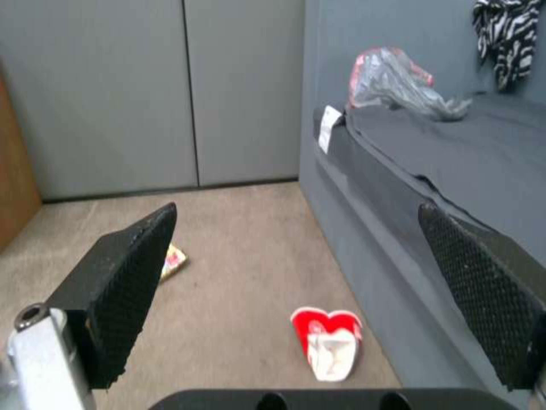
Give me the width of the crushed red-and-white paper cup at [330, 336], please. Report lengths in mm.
Width-wise, the crushed red-and-white paper cup at [330, 336] comes in at 122 mm.

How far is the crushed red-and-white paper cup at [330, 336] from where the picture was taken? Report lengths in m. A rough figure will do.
The distance between the lens and the crushed red-and-white paper cup at [330, 336] is 0.59 m.

